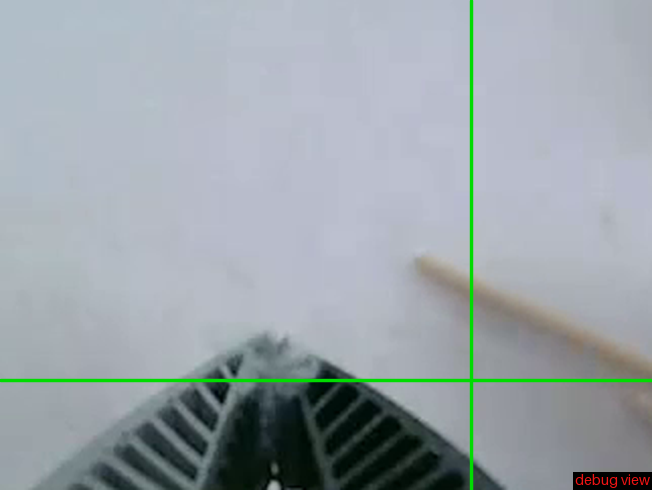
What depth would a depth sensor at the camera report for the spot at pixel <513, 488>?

20.9 centimetres

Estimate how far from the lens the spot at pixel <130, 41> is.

28.6 centimetres

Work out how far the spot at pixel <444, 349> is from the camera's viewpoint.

22.6 centimetres

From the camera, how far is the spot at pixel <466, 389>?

22.1 centimetres

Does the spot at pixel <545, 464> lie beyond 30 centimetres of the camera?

no

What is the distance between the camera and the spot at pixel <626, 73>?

26.9 centimetres

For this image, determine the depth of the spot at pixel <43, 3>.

29.8 centimetres

